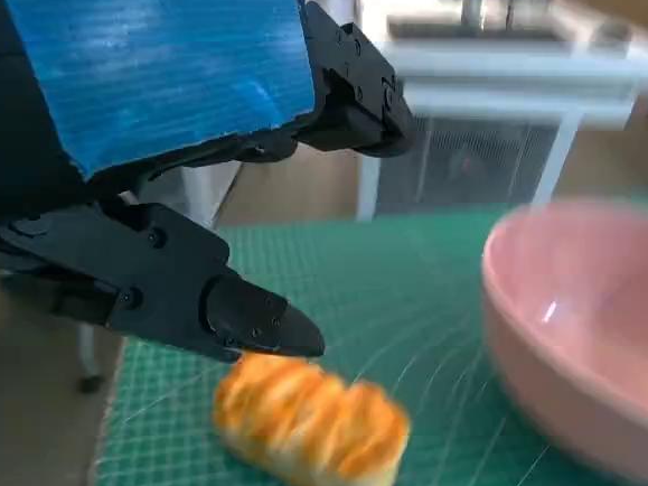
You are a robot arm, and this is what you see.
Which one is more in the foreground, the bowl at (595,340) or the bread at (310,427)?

bread

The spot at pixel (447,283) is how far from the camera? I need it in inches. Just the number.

15.0

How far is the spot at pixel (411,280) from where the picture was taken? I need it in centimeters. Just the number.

38.2

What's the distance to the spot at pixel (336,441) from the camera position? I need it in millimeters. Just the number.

208

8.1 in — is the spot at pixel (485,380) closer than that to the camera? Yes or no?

no

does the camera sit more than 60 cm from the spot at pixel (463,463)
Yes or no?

no

